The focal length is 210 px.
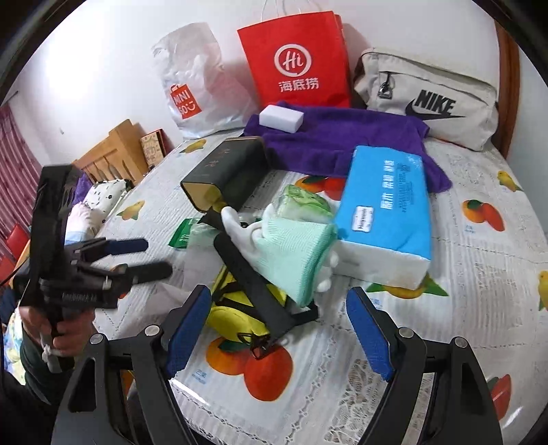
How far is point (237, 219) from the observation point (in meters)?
0.22

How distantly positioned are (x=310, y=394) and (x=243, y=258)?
14.1 cm

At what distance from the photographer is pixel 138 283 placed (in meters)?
0.14

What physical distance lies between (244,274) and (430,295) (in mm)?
183

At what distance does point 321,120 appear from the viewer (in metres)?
0.42

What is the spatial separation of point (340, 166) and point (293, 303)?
0.20 meters

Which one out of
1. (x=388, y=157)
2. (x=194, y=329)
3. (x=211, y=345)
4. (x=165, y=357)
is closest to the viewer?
(x=165, y=357)

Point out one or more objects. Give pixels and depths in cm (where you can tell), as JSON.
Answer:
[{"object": "purple terry towel", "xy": [343, 137], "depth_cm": 36.0}, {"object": "white foam block", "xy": [281, 118], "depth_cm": 38.1}, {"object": "small green-printed tissue packet", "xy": [305, 202], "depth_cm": 19.1}, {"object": "fruit-printed plastic tablecloth", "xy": [480, 274]}]

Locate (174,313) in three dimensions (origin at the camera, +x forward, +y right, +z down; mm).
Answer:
(83, -48, 37)

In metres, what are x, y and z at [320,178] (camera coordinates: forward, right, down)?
(0.300, 0.062, -0.081)

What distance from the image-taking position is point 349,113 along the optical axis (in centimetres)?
38.7

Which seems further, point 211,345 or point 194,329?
point 211,345

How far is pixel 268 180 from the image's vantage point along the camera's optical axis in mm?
322

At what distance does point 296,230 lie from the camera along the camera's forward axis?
16.2 centimetres

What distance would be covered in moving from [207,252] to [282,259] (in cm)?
12.3

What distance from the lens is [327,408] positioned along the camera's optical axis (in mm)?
120

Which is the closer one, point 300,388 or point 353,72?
point 300,388

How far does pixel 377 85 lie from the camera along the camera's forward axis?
33.6cm
